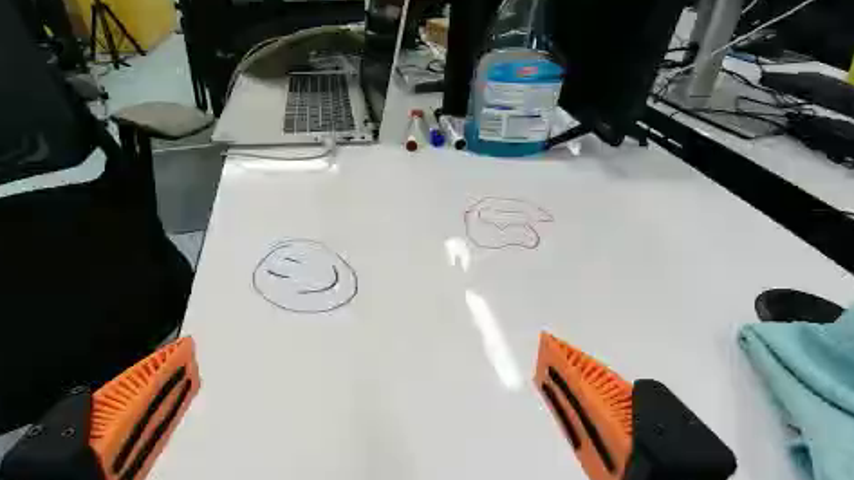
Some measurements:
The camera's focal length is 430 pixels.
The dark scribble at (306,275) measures 9.0 centimeters across.
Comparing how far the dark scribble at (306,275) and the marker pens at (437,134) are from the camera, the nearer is the dark scribble.
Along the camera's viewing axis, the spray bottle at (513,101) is 53.0 centimeters out.
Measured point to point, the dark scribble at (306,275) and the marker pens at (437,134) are 32.3 centimeters apart.
